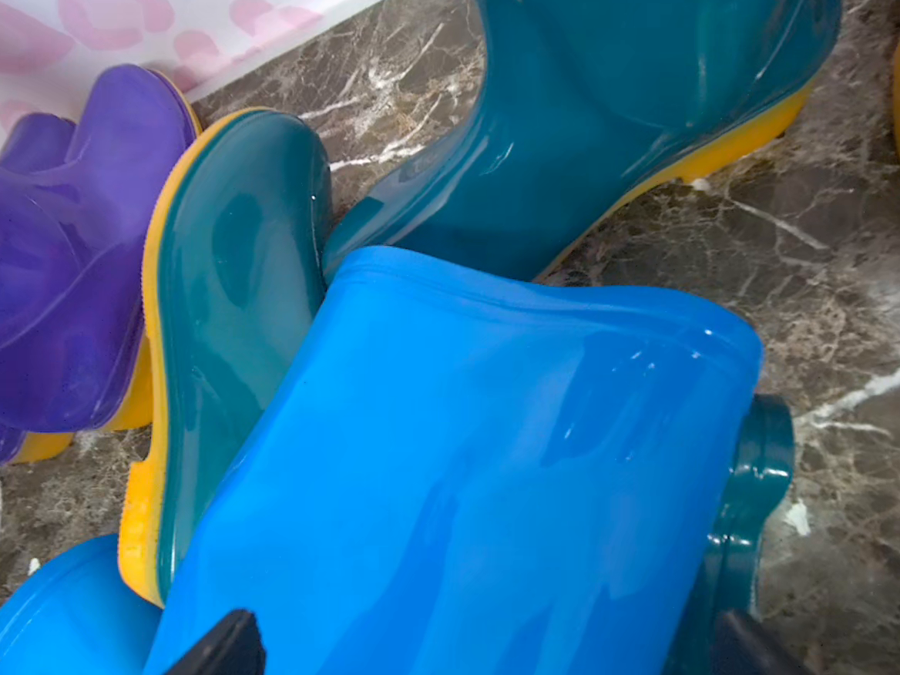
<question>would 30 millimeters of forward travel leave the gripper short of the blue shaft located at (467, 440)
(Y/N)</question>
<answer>Y</answer>
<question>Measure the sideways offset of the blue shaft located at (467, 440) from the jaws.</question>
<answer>left by 5 millimeters</answer>
